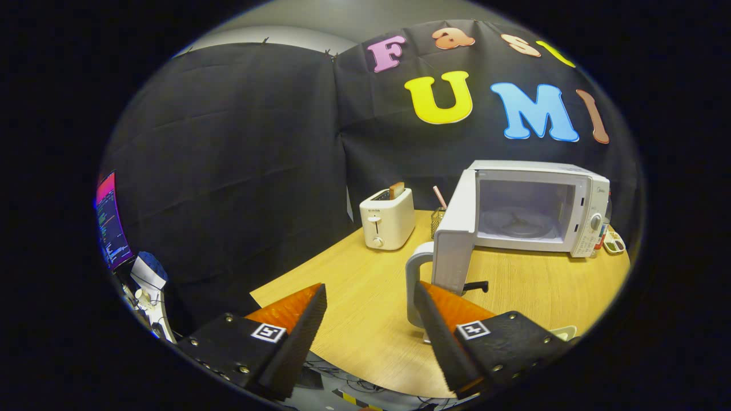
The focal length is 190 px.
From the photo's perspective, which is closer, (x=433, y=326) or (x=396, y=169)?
(x=433, y=326)

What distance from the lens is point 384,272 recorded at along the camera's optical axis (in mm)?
465

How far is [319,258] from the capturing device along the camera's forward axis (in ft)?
1.935

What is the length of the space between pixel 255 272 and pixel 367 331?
2.186 ft

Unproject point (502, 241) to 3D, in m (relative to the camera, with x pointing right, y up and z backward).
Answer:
(0.353, -0.088, -0.407)

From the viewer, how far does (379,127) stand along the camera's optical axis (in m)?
0.871

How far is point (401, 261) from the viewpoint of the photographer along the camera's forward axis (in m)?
0.497

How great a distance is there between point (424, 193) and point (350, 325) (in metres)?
0.734

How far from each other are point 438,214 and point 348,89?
960mm

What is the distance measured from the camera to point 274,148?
709 mm

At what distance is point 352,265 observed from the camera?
52.3 cm

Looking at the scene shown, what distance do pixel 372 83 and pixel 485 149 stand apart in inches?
28.22

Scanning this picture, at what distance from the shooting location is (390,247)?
21.77 inches

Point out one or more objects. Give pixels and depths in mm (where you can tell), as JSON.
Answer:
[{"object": "handle", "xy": [413, 285]}, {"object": "desk", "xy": [365, 297], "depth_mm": 380}]

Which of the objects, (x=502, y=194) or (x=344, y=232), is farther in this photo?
(x=344, y=232)

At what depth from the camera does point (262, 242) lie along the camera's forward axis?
723 millimetres

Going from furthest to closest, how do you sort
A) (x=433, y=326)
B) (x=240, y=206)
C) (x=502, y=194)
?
1. (x=240, y=206)
2. (x=502, y=194)
3. (x=433, y=326)

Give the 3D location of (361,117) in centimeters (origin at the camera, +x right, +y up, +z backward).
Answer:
(-4.9, 60.1, -89.9)
